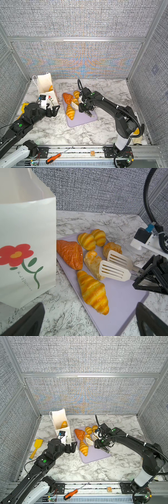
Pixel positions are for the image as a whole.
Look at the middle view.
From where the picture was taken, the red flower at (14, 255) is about 5 in away.
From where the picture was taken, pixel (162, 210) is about 26 in away.
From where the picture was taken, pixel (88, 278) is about 12 in away.
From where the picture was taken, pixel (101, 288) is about 11 in away.
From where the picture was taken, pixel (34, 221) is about 4 in away.
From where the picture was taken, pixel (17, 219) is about 4 in away.
